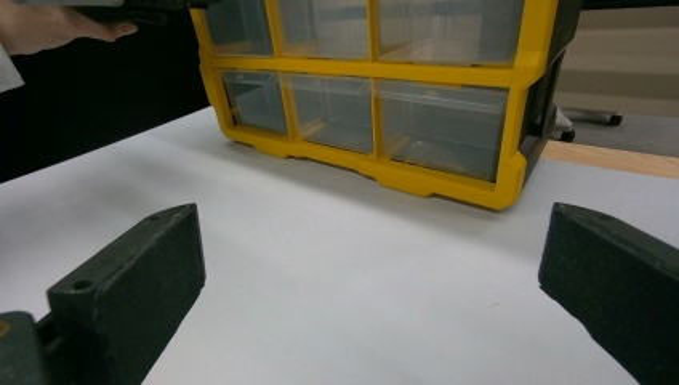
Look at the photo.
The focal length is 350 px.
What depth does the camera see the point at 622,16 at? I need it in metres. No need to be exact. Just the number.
1.04

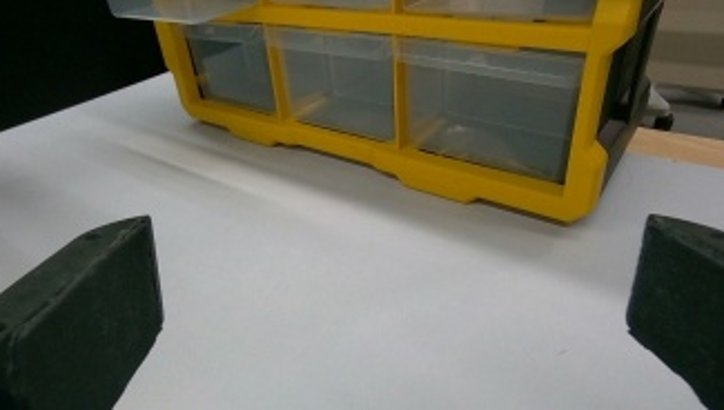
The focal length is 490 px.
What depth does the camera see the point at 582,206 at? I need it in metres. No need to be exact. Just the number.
0.29

